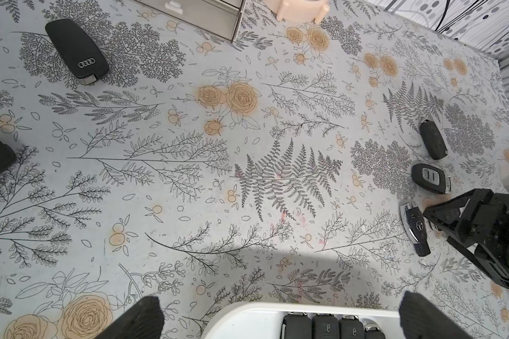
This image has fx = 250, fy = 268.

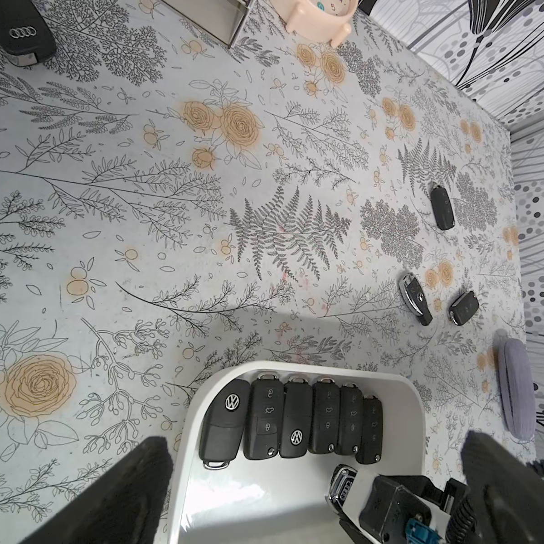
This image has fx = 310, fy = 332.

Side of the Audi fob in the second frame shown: left.
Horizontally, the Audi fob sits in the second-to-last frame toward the left.
